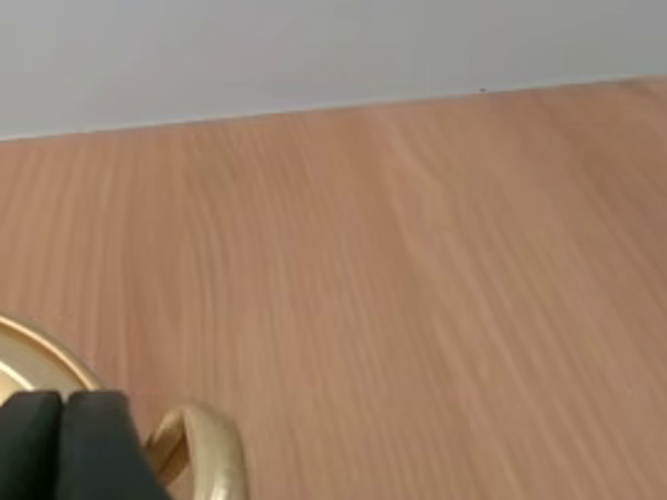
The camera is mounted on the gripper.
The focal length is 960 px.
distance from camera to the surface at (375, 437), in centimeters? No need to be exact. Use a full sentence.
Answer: The surface at (375, 437) has a depth from the camera of 31 cm.
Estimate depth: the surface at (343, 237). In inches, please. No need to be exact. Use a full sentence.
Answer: The camera is separated from the surface at (343, 237) by 16 in.
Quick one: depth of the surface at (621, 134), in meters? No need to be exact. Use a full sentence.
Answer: Looking through the camera, the surface at (621, 134) is about 0.46 m away.
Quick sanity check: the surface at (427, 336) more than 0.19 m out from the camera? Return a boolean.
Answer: true
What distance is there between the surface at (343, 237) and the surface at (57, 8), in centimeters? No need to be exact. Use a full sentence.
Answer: A string stretched from the surface at (343, 237) to the surface at (57, 8) would measure 18 cm.
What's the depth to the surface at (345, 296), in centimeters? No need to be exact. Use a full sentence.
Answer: From where the picture was taken, the surface at (345, 296) is about 37 cm away.
